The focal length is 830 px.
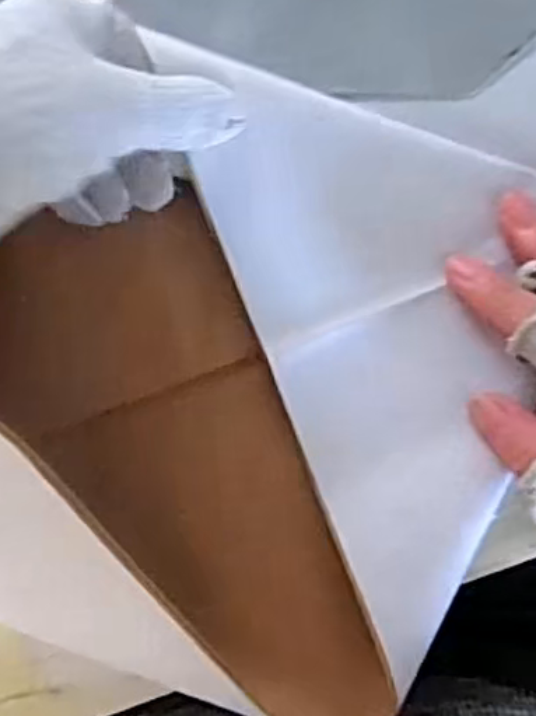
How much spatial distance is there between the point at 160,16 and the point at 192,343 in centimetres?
12.6

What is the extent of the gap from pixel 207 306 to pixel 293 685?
0.466 feet

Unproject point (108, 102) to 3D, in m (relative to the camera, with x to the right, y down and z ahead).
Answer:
(-0.047, -0.075, 0.236)

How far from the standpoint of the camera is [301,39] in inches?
11.96

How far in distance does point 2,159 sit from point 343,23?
0.151 metres

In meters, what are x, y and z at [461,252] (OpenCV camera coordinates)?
(0.069, -0.039, 0.311)

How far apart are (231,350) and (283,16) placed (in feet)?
0.416

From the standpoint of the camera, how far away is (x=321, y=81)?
0.998 feet

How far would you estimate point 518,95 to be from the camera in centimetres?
30.9

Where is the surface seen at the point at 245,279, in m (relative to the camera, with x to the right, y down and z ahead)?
(-0.009, -0.029, 0.303)

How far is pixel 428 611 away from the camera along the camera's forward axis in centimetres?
31.4

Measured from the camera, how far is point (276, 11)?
11.94 inches

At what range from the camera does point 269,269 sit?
11.93 inches

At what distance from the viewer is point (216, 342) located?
1.049 feet

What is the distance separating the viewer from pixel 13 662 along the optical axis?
0.336 m

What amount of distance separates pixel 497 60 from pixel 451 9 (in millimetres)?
25

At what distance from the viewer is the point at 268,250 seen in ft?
0.988
